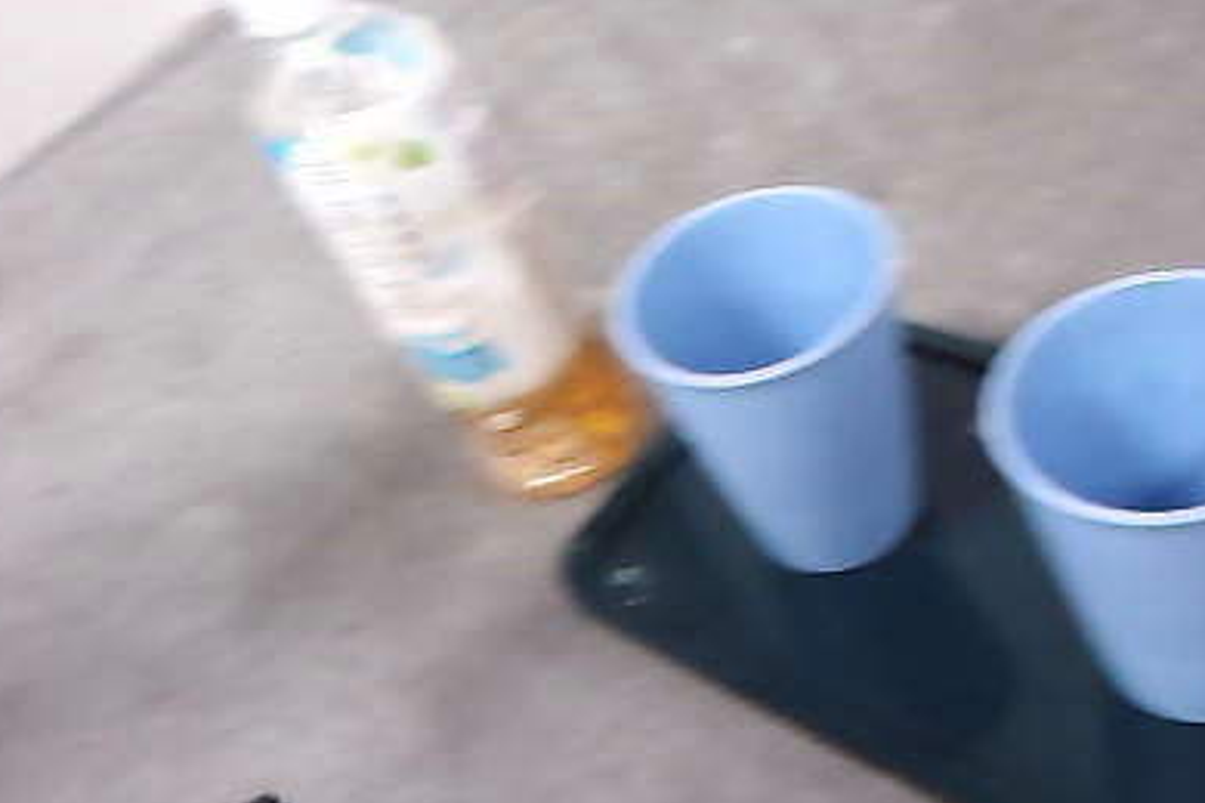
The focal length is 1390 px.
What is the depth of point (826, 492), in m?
0.423
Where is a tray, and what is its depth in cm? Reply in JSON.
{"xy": [940, 662], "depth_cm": 42.7}
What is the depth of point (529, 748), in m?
0.457
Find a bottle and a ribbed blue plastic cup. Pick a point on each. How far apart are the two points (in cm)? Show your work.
Bottle: at (369, 121), depth ≈ 41.7 cm
Ribbed blue plastic cup: at (1166, 415), depth ≈ 38.0 cm
Offset in the image plane ≈ 24.5 cm
Depth offset = 41.7 − 38.0 = 3.7 cm
Distance = √(offset in the image plane² + depth offset²) = √(24.5² + 3.7²) = 24.8 cm
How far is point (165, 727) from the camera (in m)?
0.510
